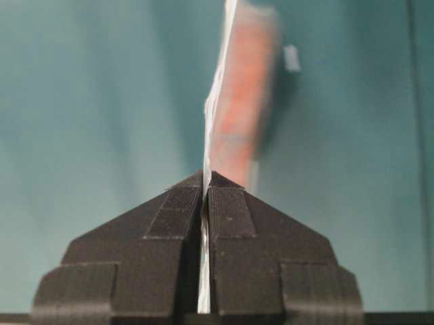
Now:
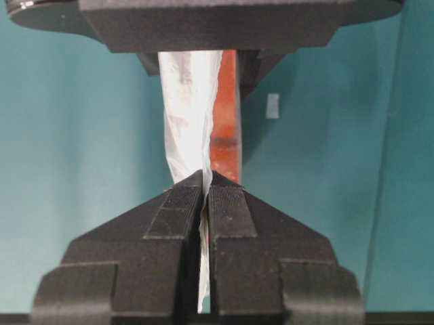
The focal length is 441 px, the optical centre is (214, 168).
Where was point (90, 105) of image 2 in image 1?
[125, 93]
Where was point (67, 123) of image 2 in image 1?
[110, 115]
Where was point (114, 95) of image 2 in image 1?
[144, 78]
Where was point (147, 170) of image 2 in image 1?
[190, 144]
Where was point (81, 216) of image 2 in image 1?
[140, 200]
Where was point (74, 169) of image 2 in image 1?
[125, 157]
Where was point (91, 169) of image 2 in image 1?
[140, 153]
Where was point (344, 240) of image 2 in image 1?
[404, 174]
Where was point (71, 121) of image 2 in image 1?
[113, 112]
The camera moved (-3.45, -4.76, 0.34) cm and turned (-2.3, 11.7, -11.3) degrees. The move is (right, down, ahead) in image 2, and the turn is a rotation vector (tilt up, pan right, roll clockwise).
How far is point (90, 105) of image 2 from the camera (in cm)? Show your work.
In image 1: (125, 93)
Lens distortion: small
Corrected for the turn = (125, 93) rotated by (2.3, -11.7, 11.3) degrees = (45, 43)
Shift in y = 43 − 105 = -62 px
Pixels from centre = 43 − 168 = -125 px
Depth = (focal length × move down − pixels from centre × move ahead) ÷ shift = (441 × (-4.76) − (-125) × 0.34) ÷ (-62) = (-2099.16 − (-42.5)) ÷ (-62) = -2056.66 ÷ (-62) = 33.2 cm
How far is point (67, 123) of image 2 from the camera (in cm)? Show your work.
In image 1: (110, 115)
Lens distortion: small
Corrected for the turn = (110, 115) rotated by (2.3, -11.7, 11.3) degrees = (24, 62)
Shift in y = 62 − 123 = -61 px
Pixels from centre = 62 − 168 = -106 px
Depth = (focal length × move down − pixels from centre × move ahead) ÷ shift = (441 × (-4.76) − (-106) × 0.34) ÷ (-61) = (-2099.16 − (-36.04)) ÷ (-61) = -2063.12 ÷ (-61) = 33.8 cm
